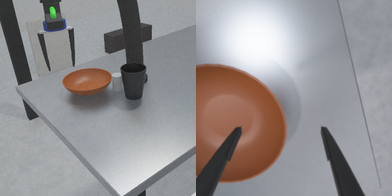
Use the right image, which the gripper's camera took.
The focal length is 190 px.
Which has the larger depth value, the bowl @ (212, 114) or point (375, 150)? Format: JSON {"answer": "point (375, 150)"}
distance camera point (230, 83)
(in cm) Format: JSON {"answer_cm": 27.7}
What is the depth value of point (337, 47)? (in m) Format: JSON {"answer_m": 0.271}
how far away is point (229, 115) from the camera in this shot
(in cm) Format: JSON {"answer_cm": 29.9}
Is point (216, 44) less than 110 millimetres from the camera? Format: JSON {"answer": false}
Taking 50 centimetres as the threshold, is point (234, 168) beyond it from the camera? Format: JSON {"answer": false}
